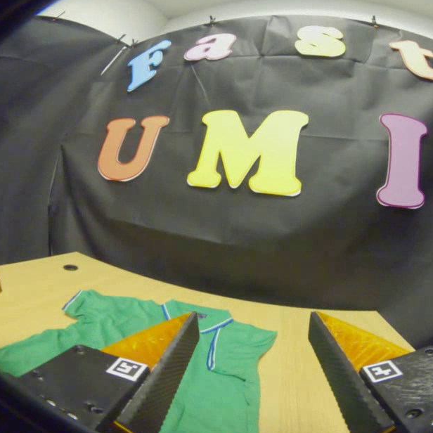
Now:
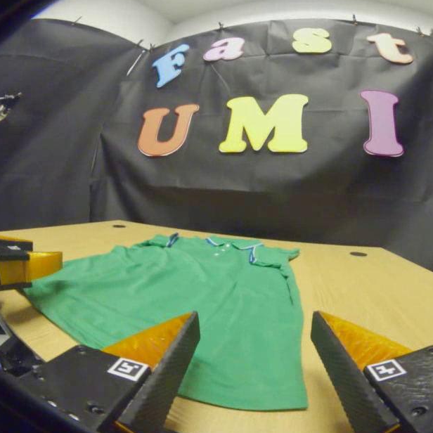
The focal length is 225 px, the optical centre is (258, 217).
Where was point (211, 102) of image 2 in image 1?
[185, 114]
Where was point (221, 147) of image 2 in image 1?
[189, 178]
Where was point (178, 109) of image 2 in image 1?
[145, 121]
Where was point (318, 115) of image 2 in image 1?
[319, 143]
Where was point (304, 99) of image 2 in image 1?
[302, 119]
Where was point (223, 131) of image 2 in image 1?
[194, 156]
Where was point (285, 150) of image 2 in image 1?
[270, 192]
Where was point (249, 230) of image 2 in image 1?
[218, 286]
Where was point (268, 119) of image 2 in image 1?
[252, 143]
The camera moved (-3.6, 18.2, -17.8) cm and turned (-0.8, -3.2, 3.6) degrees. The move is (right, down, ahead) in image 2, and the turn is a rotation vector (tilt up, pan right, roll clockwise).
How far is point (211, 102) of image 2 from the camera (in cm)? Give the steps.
Same point in image 1: (185, 114)
Lens distortion: too large to triangulate
Depth ≈ 86.6 cm
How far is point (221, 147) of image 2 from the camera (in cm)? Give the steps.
Same point in image 1: (189, 178)
Lens distortion: too large to triangulate
Depth ≈ 84.9 cm
